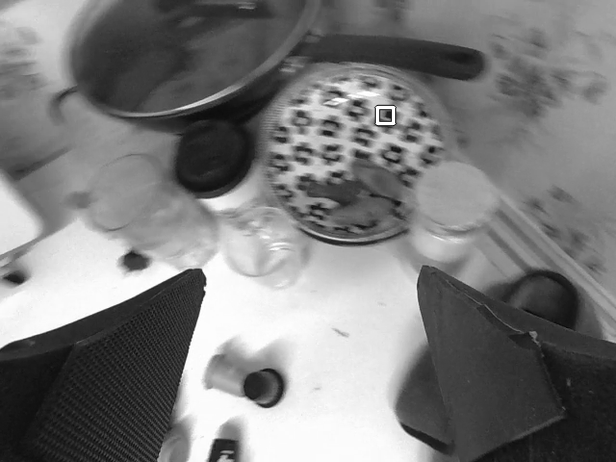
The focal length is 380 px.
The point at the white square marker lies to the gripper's right.
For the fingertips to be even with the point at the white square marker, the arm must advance 30 cm.
